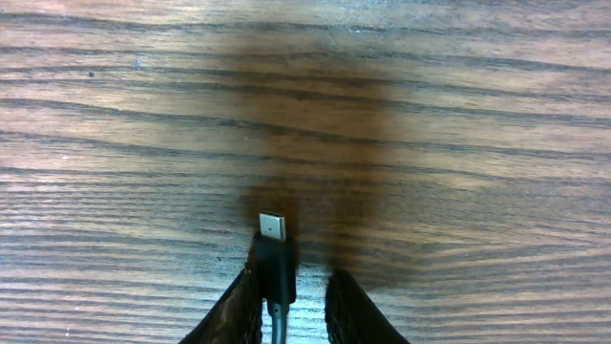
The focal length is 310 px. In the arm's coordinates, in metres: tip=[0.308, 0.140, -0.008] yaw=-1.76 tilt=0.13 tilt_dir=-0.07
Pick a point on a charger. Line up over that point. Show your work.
Charger: at (275, 258)
Where the gripper would land: (302, 284)
Offset right in the image ≈ -0.007 m
Offset up in the image ≈ 0.011 m
Image right, in the arm's axes = (cos(yaw), sin(yaw)) = (cos(-1.76), sin(-1.76)) = (-0.188, -0.982)
Image up, in the arm's axes = (-sin(yaw), cos(yaw)) = (0.982, -0.188)
Move = offset right × image right + offset up × image up = -0.007 × (-0.188, -0.982) + 0.011 × (0.982, -0.188) = (0.012, 0.005) m
Target = tip + move = (0.308, 0.140) + (0.012, 0.005) = (0.320, 0.145) m
Length of the move = √(0.012² + 0.005²) = 0.013 m
Lined up to begin with (within 0.02 m)? 0.013 < 0.02, so yes
